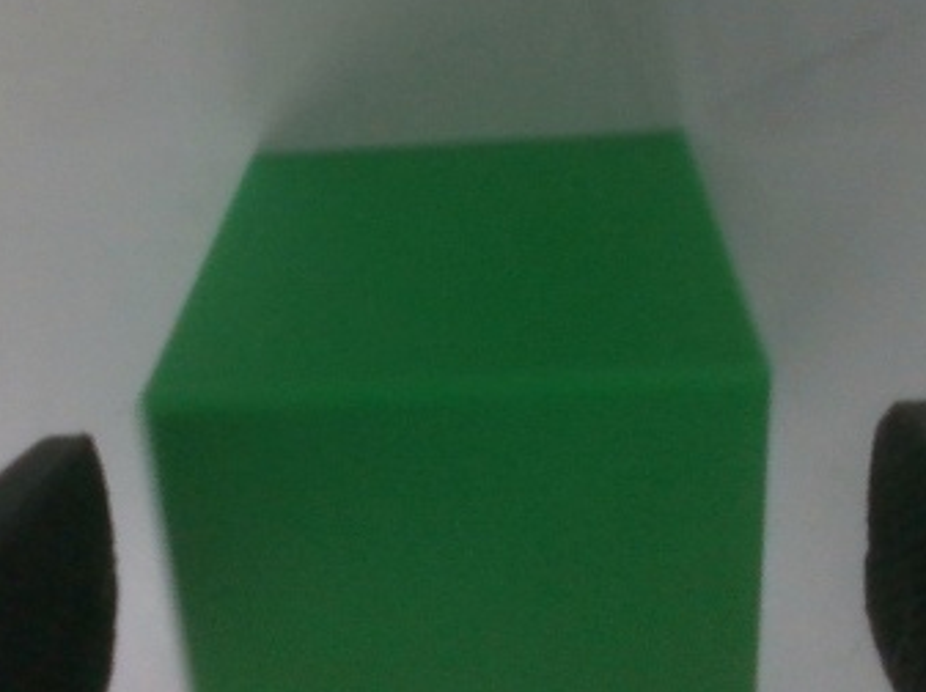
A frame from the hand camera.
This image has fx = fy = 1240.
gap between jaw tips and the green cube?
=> 0.025 meters.
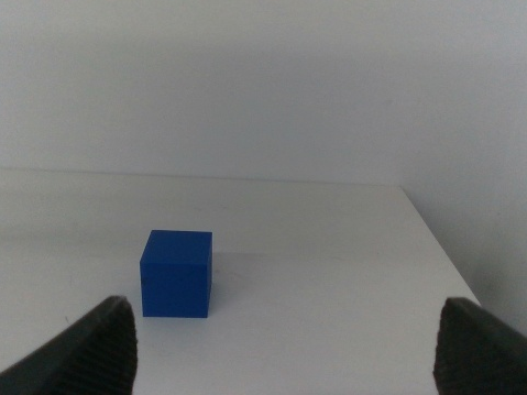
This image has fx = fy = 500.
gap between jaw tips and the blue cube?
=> 0.267 meters.
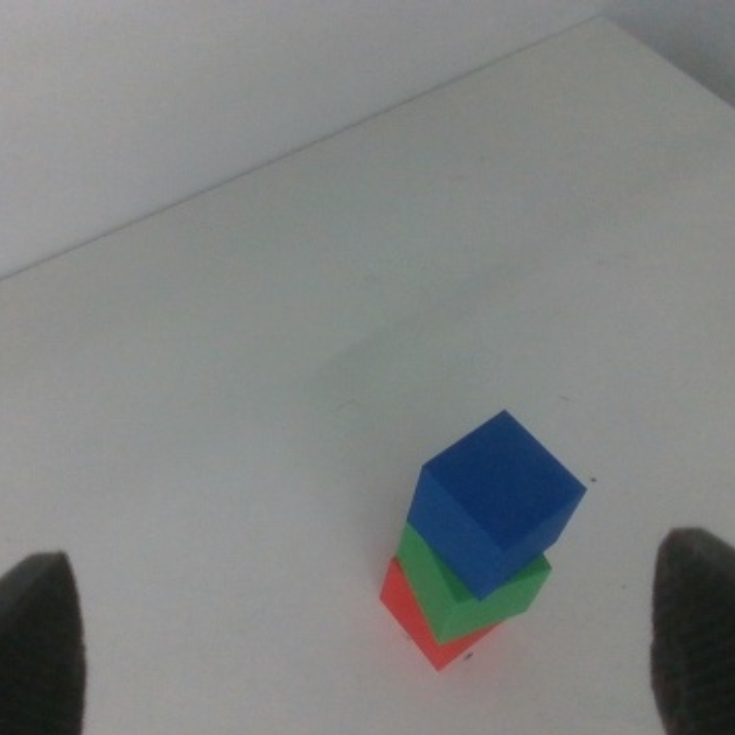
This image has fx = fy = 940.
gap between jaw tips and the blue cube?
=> 0.263 meters.
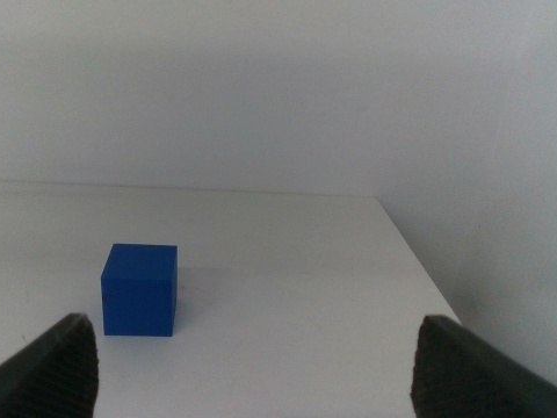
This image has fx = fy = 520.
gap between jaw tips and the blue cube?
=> 0.266 meters.
